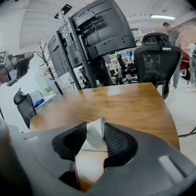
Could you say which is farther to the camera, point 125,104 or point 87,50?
point 87,50

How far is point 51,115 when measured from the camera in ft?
1.071

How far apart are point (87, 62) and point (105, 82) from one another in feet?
2.036

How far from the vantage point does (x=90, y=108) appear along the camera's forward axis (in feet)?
0.868

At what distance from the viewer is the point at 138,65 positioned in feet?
1.251

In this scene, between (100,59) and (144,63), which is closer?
(144,63)

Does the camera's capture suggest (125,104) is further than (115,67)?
No

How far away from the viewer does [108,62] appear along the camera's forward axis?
2001mm

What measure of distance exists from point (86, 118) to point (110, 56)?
8.642 ft

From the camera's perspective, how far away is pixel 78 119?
22.3 centimetres

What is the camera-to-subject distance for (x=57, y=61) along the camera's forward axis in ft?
2.119

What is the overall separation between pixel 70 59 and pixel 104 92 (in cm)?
57.4

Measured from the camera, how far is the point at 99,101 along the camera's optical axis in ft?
0.972

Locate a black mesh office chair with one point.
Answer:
[158,61]

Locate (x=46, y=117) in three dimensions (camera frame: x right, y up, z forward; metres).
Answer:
(-0.387, -0.145, 0.332)

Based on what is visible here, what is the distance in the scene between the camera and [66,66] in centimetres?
62.0

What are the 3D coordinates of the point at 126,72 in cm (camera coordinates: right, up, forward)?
(94.9, 81.5, 168.7)

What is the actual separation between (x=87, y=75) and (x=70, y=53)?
358mm
